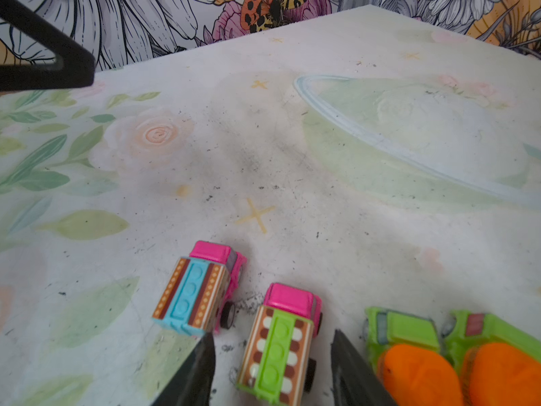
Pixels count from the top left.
how far between the teal-backed pink car near (196, 295) and the green-backed pink car near (281, 351)
Measure in mm. No need to be exact. -> About 42 millimeters
how far between pixel (304, 263) and pixel (486, 357)
Measure in mm. No need to be exact. -> About 87 millimeters
how far between pixel (477, 357) and pixel (209, 389)
Measure in mm. No need to be exact. -> About 103 millimeters
how far between pixel (183, 324) and pixel (276, 355)
Measure in mm. No need to be exact. -> About 40 millimeters
